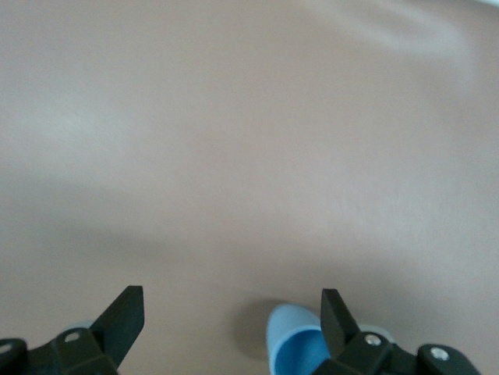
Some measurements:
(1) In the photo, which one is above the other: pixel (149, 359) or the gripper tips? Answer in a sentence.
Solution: The gripper tips appear above pixel (149, 359) in the photo.
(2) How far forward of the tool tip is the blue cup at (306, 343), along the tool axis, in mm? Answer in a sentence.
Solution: Depth-wise, along the approach, the blue cup at (306, 343) lies in front of the fingers by 165 mm.
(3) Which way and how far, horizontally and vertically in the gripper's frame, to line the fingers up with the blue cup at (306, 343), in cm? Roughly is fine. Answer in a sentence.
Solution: Aligning the claw with the blue cup at (306, 343) in the end effector's frame takes 7 cm to the right and 12 cm down.
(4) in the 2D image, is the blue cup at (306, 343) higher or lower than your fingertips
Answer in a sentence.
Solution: The blue cup at (306, 343) is lower in the 2D image.
